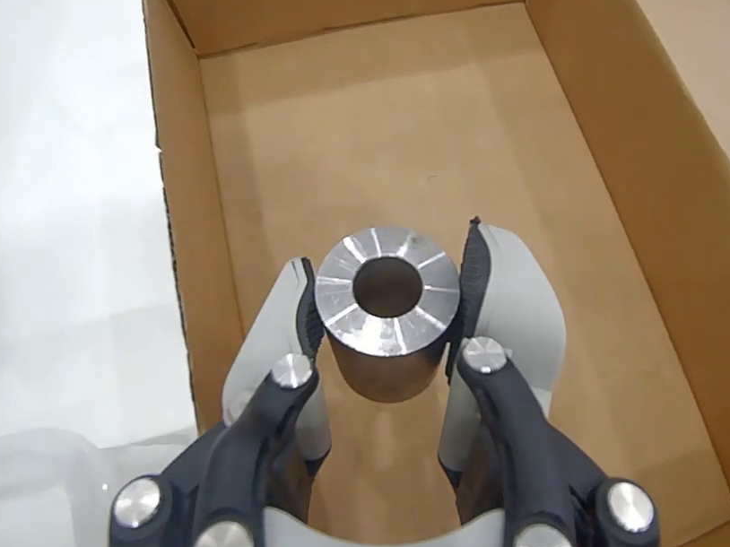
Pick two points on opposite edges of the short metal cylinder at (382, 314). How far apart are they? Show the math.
Physical size ≈ 3.5 cm
Edges: (328, 335), (459, 287)
Size in pixels = √((459 − 328)² + (335 − 287)²) = 140 px
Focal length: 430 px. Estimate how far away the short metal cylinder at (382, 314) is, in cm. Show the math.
Distance from the camera = focal length × physical size / size in pixels = 430 × 3.5 / 140 = 10.8 cm
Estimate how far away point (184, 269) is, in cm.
14.5
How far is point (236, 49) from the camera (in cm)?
24.3
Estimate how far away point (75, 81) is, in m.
0.237
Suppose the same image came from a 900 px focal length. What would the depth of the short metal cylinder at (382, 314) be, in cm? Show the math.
Distance from the camera = focal length × physical size / size in pixels = 900 × 3.5 / 140 = 22.5 cm
